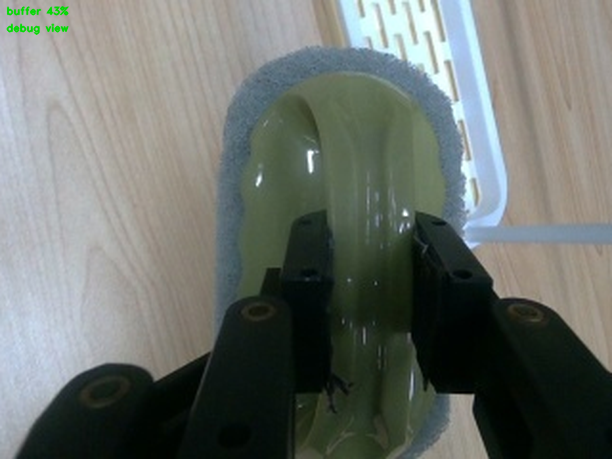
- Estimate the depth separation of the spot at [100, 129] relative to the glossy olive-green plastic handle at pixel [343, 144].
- 77 mm
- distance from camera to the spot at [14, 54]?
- 163 mm
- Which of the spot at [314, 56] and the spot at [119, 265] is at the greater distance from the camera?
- the spot at [119, 265]
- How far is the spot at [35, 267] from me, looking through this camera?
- 165 mm
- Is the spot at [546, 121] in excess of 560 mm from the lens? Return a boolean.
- false
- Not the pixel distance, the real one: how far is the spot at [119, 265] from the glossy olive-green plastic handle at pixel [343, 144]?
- 121 mm
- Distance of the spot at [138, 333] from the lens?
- 177 mm
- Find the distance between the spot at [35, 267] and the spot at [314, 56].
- 132 mm
